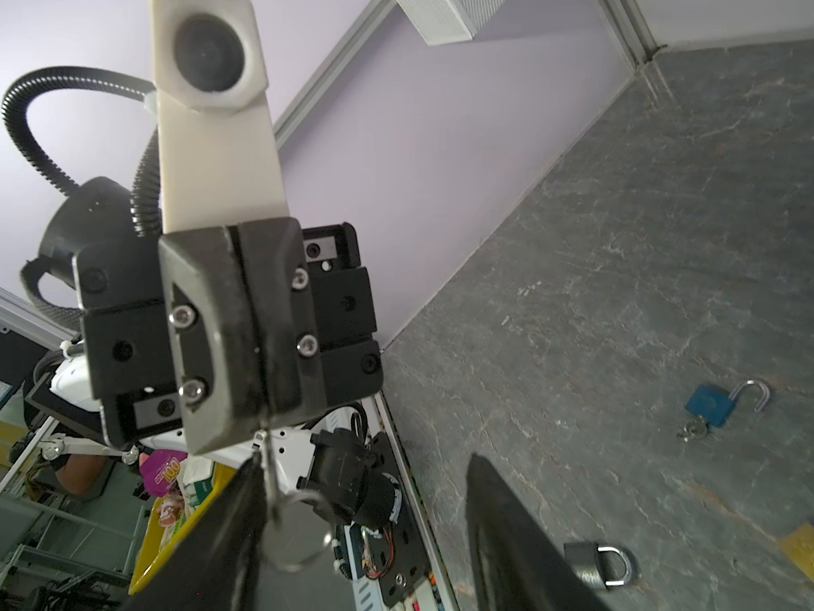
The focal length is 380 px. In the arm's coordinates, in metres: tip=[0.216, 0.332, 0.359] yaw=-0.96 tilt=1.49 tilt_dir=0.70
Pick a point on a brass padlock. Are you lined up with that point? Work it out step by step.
Brass padlock: pixel (806, 546)
Going straight down, the gripper lands at: (360, 478)
Offset right in the image ~ 0.070 m
Offset up in the image ~ 0.056 m, ignoring height (the point only appears below the landing spot because of the viewpoint)
Image right, in the arm's axes = (cos(yaw), sin(yaw)) = (cos(-0.96), sin(-0.96)) = (0.574, -0.819)
Image up, in the arm's axes = (-sin(yaw), cos(yaw)) = (0.819, 0.574)
Move = offset right * image right + offset up * image up = 0.070 * (0.574, -0.819) + 0.056 * (0.819, 0.574) = (0.086, -0.025) m
Target = tip + move = (0.216, 0.332) + (0.086, -0.025) = (0.302, 0.307) m
Distance to move = sqrt(0.086**2 + (-0.025)**2) = 0.090 m
Lined up (within 0.02 m)? 0.090 >= 0.02, so no
